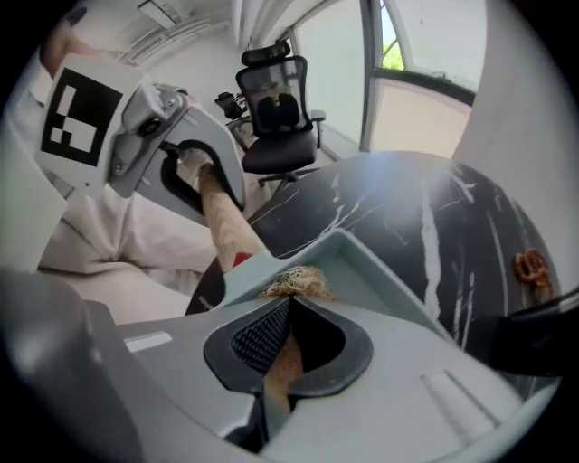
straw-coloured scrubber position in the image ... x=295, y=281
